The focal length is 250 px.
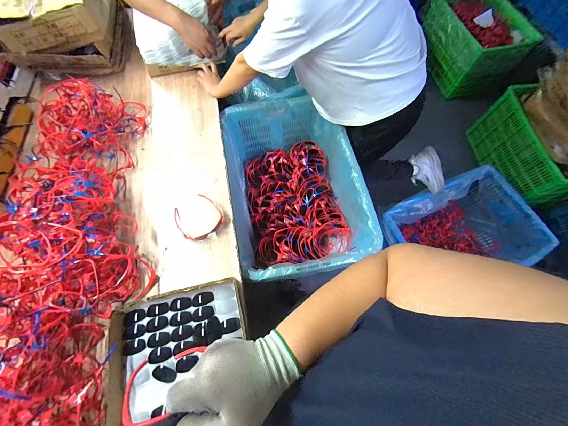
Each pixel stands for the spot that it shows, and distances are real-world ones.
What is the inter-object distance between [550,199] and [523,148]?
0.349 m

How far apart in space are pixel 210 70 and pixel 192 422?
3.386ft

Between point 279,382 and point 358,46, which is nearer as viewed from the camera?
point 279,382

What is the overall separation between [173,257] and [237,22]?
2.823ft

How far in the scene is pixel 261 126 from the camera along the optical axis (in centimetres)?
106.2

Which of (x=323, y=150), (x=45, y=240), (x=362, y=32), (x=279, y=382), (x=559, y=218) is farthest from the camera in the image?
(x=559, y=218)

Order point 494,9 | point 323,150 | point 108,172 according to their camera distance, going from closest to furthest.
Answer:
point 108,172
point 323,150
point 494,9

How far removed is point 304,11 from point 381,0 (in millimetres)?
188

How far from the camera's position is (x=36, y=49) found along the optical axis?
0.837m

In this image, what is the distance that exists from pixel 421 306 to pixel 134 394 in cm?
67.7

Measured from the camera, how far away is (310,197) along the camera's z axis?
0.997m

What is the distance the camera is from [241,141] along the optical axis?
107.4 centimetres

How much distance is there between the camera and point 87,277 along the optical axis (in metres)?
0.580

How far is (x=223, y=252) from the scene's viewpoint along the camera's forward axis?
28.13 inches

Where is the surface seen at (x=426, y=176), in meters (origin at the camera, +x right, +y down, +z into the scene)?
(0.641, -0.163, 1.105)

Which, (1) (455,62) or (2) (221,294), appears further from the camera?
(1) (455,62)

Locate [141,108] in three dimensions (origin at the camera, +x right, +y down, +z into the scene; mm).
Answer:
(-518, -381, 896)

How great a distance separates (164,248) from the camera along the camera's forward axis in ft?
2.339

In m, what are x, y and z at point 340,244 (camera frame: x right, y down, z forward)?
(0.228, 0.128, 0.990)

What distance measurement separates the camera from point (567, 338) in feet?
0.492

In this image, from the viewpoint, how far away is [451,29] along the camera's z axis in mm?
1677

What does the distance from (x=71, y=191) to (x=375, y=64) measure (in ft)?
2.781

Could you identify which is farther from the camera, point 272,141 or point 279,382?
point 272,141
